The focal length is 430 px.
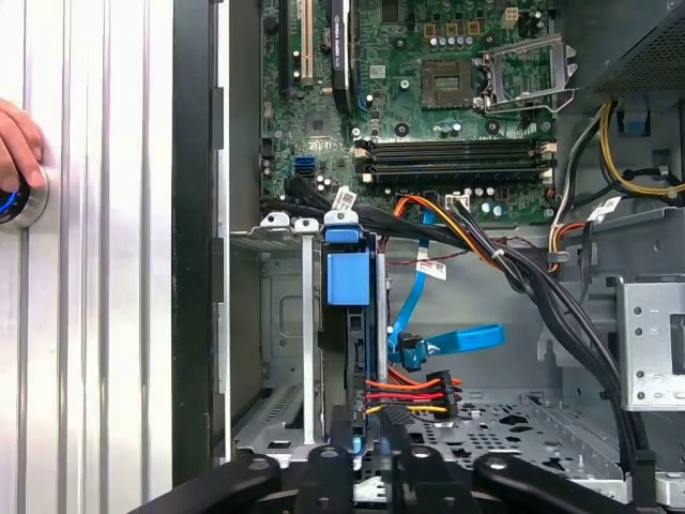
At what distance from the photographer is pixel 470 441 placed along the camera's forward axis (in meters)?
0.27

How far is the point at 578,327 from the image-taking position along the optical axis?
10.21 inches

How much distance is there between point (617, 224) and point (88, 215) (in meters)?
0.43

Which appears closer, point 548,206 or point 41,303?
point 548,206

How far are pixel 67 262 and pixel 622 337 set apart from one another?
0.44 m

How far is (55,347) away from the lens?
1.280 feet

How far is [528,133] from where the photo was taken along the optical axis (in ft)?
1.15

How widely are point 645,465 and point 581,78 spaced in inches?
10.45

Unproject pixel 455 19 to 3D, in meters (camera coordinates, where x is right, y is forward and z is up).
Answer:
(0.098, 0.358, 0.206)

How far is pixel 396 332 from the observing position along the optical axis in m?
0.29

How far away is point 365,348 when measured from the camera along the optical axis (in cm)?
22.2

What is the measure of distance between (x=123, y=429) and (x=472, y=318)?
0.33m

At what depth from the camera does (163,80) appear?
0.40m

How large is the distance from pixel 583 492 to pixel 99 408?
409mm

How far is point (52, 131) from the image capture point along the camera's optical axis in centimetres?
40.1

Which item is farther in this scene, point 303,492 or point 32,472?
point 32,472

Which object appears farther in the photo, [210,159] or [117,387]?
[117,387]

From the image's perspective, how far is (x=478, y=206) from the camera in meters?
0.35

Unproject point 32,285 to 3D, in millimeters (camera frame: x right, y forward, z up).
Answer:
(-288, 394, -22)

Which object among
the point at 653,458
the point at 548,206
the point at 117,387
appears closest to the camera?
the point at 653,458

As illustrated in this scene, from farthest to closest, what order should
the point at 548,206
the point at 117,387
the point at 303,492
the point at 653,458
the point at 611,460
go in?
the point at 117,387
the point at 548,206
the point at 611,460
the point at 653,458
the point at 303,492

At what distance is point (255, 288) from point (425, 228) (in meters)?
0.15

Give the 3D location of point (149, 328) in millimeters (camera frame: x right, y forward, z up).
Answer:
(-174, 386, -60)
